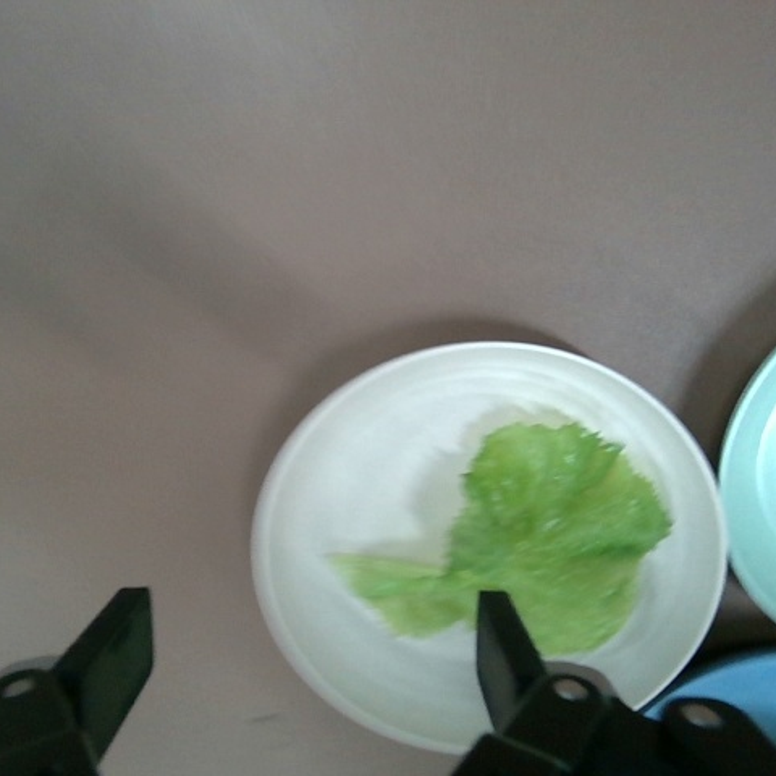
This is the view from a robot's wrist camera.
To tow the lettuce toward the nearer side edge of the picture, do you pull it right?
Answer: yes
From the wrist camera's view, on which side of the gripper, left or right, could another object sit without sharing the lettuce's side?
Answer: left
